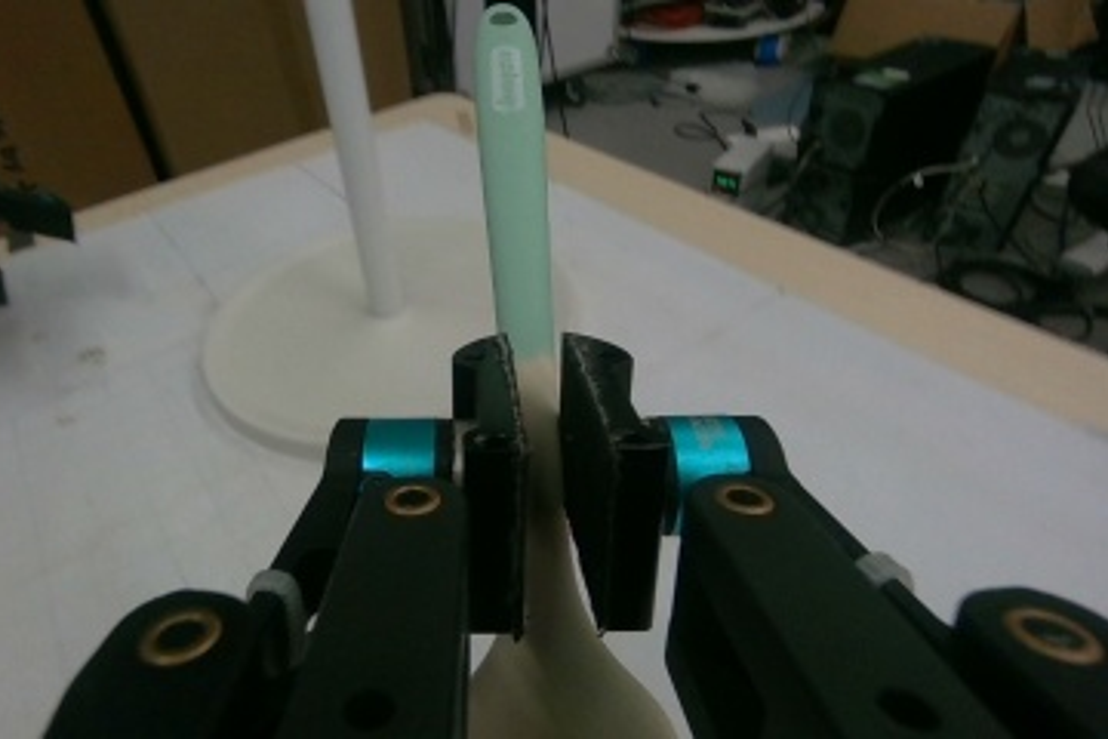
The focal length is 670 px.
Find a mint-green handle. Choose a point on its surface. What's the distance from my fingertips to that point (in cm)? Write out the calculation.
Where the fingertips would meet: at (519, 407), depth ≈ 11.2 cm
Mint-green handle: at (509, 106), depth ≈ 11.8 cm
Forward = object depth - fingertip depth = 11.8 - 11.2 = 0.6 cm
Right of the fingertips ≈ -0.1 cm
Down from the fingertips ≈ -5.3 cm
Distance = √(forward² + right² + down²) = √(0.6² + (-0.1)² + (-5.3)²) = 5.3 cm
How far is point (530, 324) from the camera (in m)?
0.113
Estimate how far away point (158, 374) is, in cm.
37.1
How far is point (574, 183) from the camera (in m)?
0.533
